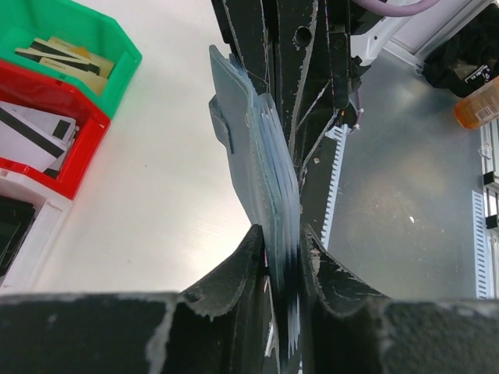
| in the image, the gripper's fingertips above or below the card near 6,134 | below |
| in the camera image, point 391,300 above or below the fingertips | below |
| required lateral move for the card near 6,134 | left |
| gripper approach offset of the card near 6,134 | 22.1 cm |
